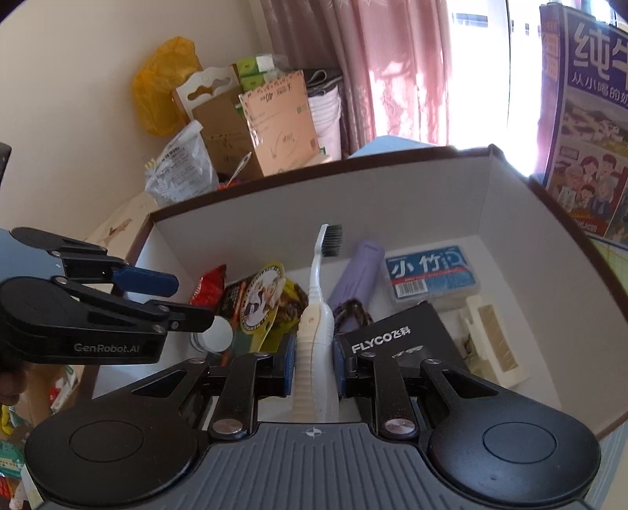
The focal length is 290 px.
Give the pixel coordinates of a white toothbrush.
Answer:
(316, 340)

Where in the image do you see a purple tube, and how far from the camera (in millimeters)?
[357,270], 269 millimeters

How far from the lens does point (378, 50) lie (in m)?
1.078

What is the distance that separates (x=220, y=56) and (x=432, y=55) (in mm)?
1132

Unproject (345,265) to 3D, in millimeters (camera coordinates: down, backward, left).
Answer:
(-3, -306, -36)

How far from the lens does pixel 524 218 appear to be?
19.7cm

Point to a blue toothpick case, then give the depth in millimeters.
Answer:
[431, 275], 244 millimeters

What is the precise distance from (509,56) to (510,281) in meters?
1.228

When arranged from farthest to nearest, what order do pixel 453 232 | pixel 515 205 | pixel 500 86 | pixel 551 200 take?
pixel 500 86
pixel 453 232
pixel 515 205
pixel 551 200

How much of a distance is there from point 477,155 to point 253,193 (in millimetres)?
208

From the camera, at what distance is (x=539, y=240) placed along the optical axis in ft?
0.596

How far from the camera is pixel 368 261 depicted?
0.275m

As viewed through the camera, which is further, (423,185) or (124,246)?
(124,246)

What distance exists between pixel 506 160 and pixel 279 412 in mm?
291

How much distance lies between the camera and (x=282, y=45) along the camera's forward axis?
4.453 feet

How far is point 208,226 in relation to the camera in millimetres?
268

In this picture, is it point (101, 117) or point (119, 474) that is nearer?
point (119, 474)

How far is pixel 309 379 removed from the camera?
4.45 inches

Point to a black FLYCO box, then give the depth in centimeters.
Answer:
(396, 337), 19.7 centimeters

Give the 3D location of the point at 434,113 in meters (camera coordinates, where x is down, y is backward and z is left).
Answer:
(-0.757, -1.184, -0.597)

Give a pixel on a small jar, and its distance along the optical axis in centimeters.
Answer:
(214,336), 24.4 centimeters

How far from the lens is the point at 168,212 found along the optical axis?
254mm
